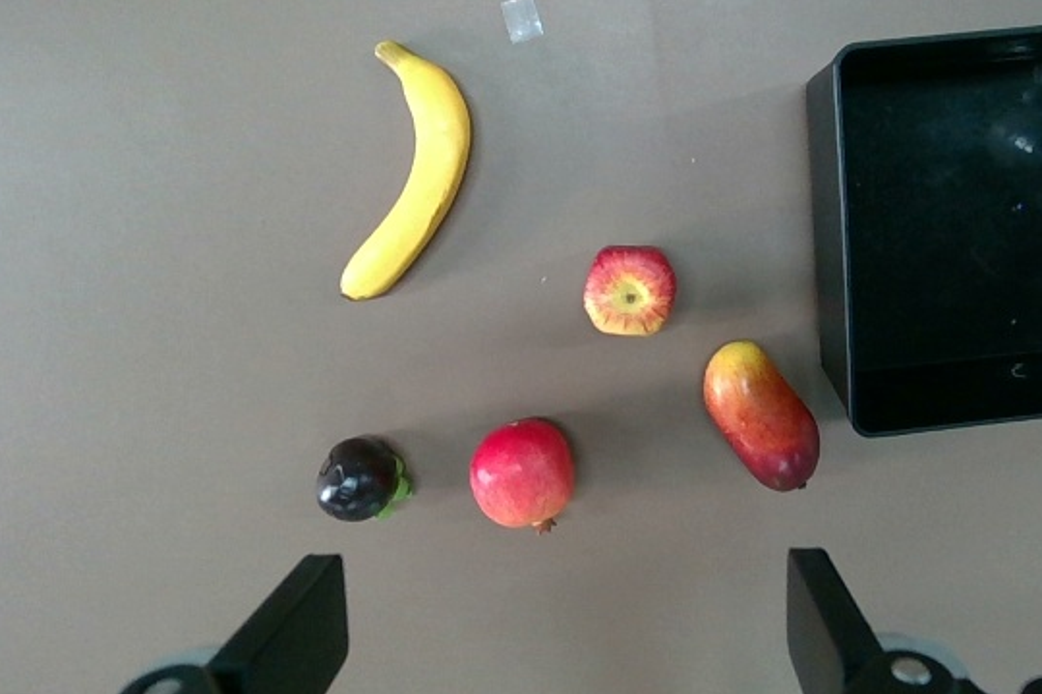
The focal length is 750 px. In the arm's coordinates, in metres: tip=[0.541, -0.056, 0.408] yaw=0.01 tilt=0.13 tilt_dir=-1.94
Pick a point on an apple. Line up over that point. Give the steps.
Apple: pixel (631, 290)
Going straight down, the gripper lands at: (629, 268)
Gap right in the picture: about 0.001 m
Gap up in the picture: about -0.016 m
Picture right, in the arm's axes = (cos(yaw), sin(yaw)) = (cos(0.01), sin(0.01)) = (1.000, 0.010)
Picture up, in the arm's axes = (-sin(yaw), cos(yaw)) = (-0.010, 1.000)
Move = gap right * picture right + gap up * picture up = 0.001 * (1.000, 0.010) + (-0.016) * (-0.010, 1.000) = (0.001, -0.016) m
Target = tip + move = (0.541, -0.056) + (0.001, -0.016) = (0.542, -0.072) m
Length of the move = sqrt(0.001^2 + (-0.016)^2) = 0.016 m
Lined up already (within 0.02 m)? 0.016 < 0.02, so yes
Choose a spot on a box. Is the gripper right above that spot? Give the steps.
Box: pixel (836, 258)
Going straight down, the gripper lands at: (629, 268)
Gap right in the picture: about 0.135 m
Gap up in the picture: about 0.009 m
Picture right, in the arm's axes = (cos(yaw), sin(yaw)) = (cos(0.01), sin(0.01)) = (1.000, 0.010)
Picture up, in the arm's axes = (-sin(yaw), cos(yaw)) = (-0.010, 1.000)
Move = gap right * picture right + gap up * picture up = 0.135 * (1.000, 0.010) + 0.009 * (-0.010, 1.000) = (0.135, 0.010) m
Target = tip + move = (0.541, -0.056) + (0.135, 0.010) = (0.676, -0.046) m
Length of the move = sqrt(0.135^2 + 0.010^2) = 0.135 m
Lined up (within 0.02 m)? 0.135 >= 0.02, so no
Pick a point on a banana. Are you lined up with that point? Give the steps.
Banana: pixel (414, 176)
Going straight down, the gripper lands at: (629, 268)
Gap right in the picture: about -0.151 m
Gap up in the picture: about 0.063 m
Picture right, in the arm's axes = (cos(yaw), sin(yaw)) = (cos(0.01), sin(0.01)) = (1.000, 0.010)
Picture up, in the arm's axes = (-sin(yaw), cos(yaw)) = (-0.010, 1.000)
Move = gap right * picture right + gap up * picture up = -0.151 * (1.000, 0.010) + 0.063 * (-0.010, 1.000) = (-0.152, 0.061) m
Target = tip + move = (0.541, -0.056) + (-0.152, 0.061) = (0.389, 0.005) m
Length of the move = sqrt((-0.152)^2 + 0.061^2) = 0.164 m
Lined up (within 0.02 m)? 0.164 >= 0.02, so no
